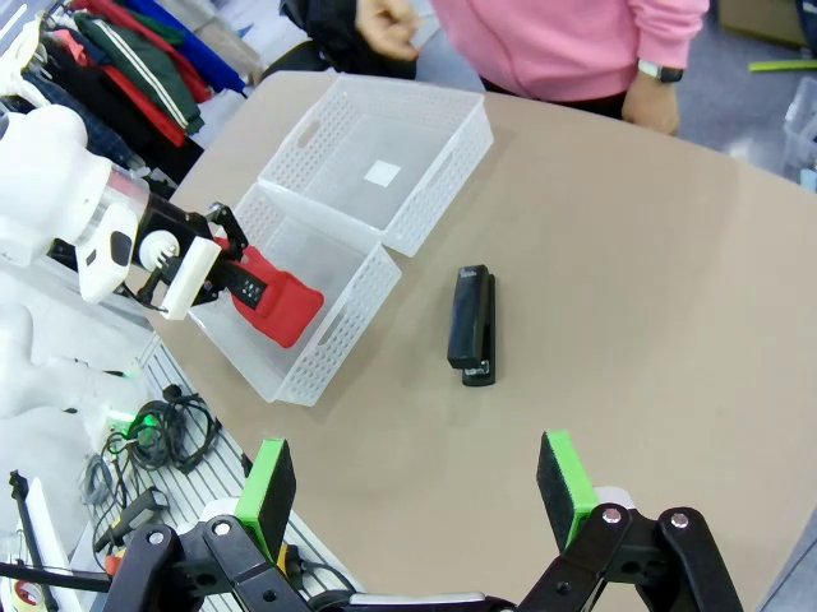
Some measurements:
From the camera, how far is the stapler?
1) 42.2 cm
2) 27.1 cm
Answer:
1
Need to know how long the stapler is before moving on.
1) 6.7 cm
2) 11.9 cm
Answer:
2
